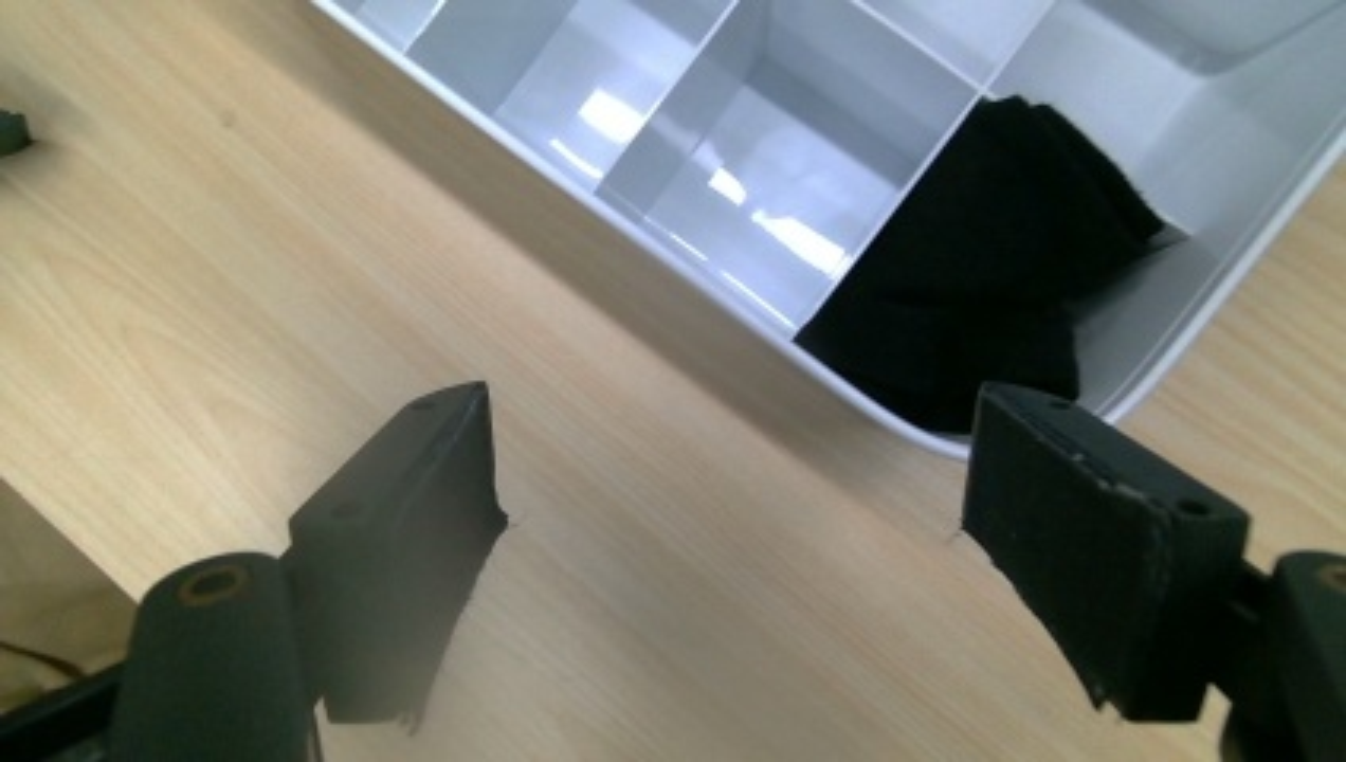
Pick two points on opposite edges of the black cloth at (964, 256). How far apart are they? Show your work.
Physical size ≈ 5.3 cm
Opposite edges: (902, 207), (1072, 340)
Size in the image = √((1072 − 902)² + (340 − 207)²) = 216 px
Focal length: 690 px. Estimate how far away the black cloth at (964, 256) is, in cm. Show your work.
Depth = focal length × physical size / size in the image = 690 × 5.3 / 216 = 16.9 cm
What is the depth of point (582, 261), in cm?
22.8
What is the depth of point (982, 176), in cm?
17.2
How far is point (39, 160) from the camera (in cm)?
24.6
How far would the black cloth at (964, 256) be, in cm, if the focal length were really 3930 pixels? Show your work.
Depth = focal length × physical size / size in the image = 3930 × 5.3 / 216 = 96.4 cm
